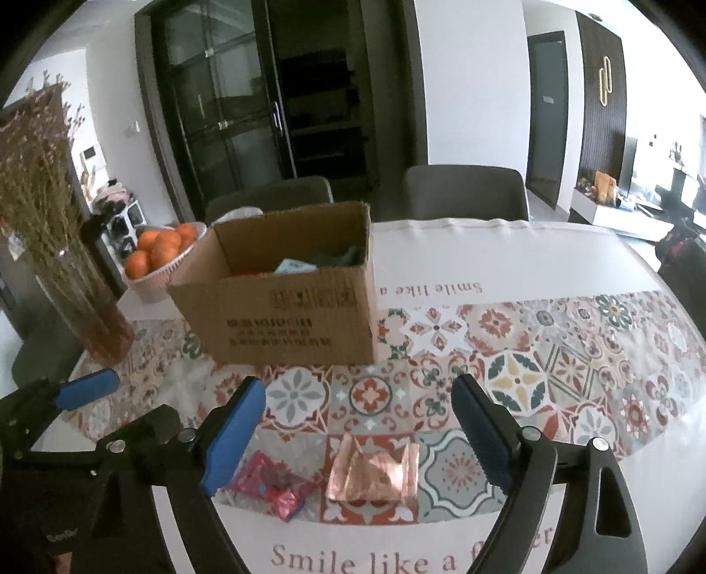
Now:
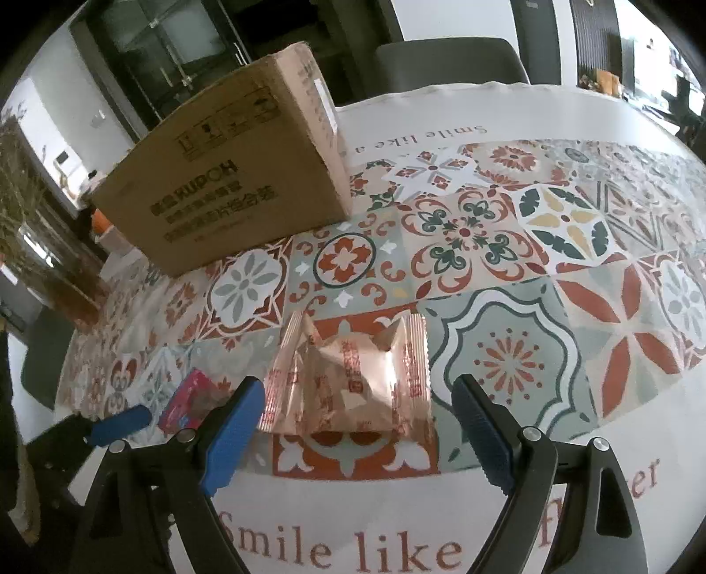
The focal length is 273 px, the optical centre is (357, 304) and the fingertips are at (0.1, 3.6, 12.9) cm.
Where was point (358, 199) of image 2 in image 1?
[381, 346]
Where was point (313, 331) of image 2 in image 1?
[360, 449]
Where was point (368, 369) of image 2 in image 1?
[390, 472]
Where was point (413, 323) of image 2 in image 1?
[412, 448]
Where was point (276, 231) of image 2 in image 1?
[322, 361]
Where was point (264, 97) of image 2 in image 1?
[348, 292]
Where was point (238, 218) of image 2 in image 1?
[298, 348]
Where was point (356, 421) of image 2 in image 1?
[380, 495]
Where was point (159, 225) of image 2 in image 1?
[229, 332]
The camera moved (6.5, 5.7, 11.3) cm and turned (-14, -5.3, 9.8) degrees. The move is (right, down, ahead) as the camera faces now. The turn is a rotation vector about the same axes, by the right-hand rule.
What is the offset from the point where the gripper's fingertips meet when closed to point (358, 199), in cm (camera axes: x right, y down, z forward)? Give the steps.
In image 1: (381, 346)
Lens distortion: too large to triangulate
Estimated depth ≈ 23.9 cm
Right of the camera ≈ 0.1 cm
Down from the camera ≈ -9.6 cm
From the fingertips = (right, down, depth) - fingertips = (0.1, -9.6, 23.9) - (0.1, 3.6, 12.9) = (0.0, -13.2, 11.0) cm
Would the fingertips close on that exact spot? no
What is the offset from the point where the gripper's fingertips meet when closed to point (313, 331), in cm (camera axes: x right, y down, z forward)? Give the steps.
In image 1: (360, 449)
Lens distortion: significant, but it mostly cancels in the depth
With the camera's turn undone = (360, 449) rotated by (14, 5.3, -9.8) degrees = (401, 369)
Shift in x = 401 - 313 = 88 px
Pixels from centre = 401 - 357 = 44 px
Depth = (focal length * move right - pixels from centre * move ahead) / shift = (273 * 6.5 - 44 * 11.3) / 88 = (1774.5 - 497.2) / 88 = 1277.3 / 88 = 14.5 cm
Right of the camera = (x - centre x) * depth / focal length = (313 - 357) * 14.5 / 273 = -2.3 cm
Down from the camera = (y - centre y) * depth / focal length = (331 - 304) * 14.5 / 273 = 1.4 cm
From the fingertips = (right, down, depth) - fingertips = (-2.3, 1.4, 14.5) - (0.1, 3.6, 12.9) = (-2.4, -2.2, 1.6) cm
Would the fingertips close on that exact spot? no
